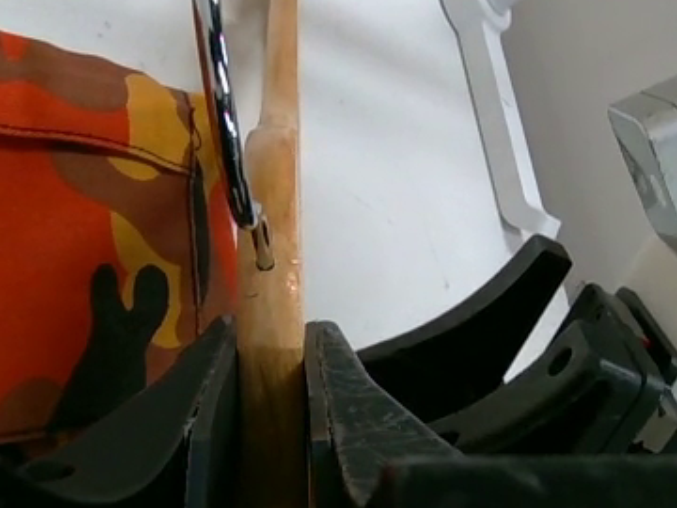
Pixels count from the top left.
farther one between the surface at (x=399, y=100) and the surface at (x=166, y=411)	the surface at (x=399, y=100)
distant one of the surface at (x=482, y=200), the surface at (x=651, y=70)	the surface at (x=651, y=70)
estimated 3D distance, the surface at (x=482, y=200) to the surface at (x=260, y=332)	0.37 m
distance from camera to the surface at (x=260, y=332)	0.12 m
